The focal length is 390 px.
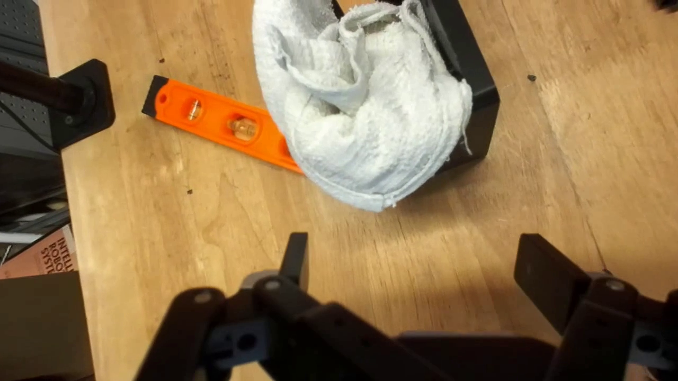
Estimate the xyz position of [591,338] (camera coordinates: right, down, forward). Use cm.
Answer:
(5.5, 3.2, 8.5)

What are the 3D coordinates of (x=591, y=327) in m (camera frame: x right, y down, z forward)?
(0.057, 0.031, 0.089)

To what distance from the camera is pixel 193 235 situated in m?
0.359

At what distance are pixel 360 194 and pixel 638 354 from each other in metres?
0.115

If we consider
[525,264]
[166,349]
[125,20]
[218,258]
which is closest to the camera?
[166,349]

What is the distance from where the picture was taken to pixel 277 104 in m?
0.179

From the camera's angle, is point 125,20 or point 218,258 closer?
point 218,258

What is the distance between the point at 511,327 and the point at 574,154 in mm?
129

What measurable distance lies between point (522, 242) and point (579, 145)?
156 mm

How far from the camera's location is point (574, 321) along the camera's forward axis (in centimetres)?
9.1

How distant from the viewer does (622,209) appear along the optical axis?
25.8 centimetres

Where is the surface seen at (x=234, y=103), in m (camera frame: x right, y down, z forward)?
(-0.092, -0.077, 0.336)

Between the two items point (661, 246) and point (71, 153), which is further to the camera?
point (71, 153)

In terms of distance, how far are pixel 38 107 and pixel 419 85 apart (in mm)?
1224

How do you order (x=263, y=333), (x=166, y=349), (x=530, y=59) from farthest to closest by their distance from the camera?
(x=530, y=59) > (x=263, y=333) > (x=166, y=349)

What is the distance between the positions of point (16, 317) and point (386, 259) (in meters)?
0.707

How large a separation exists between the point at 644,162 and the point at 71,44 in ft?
1.797

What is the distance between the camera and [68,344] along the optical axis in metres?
0.702

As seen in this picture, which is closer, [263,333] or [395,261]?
[263,333]

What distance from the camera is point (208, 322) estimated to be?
9.8 cm

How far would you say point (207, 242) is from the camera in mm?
354

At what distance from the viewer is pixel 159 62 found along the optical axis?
0.391 meters

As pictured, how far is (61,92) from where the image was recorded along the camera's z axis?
15.08 inches
